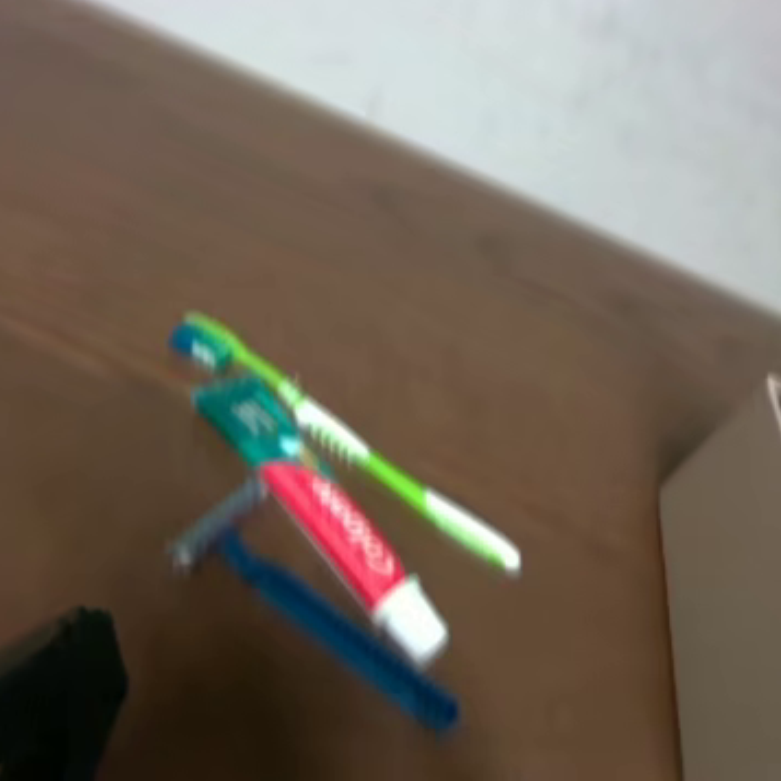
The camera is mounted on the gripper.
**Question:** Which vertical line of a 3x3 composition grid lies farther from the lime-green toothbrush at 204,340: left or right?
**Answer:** Right.

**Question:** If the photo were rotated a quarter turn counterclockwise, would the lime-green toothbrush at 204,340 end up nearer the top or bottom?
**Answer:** Bottom.

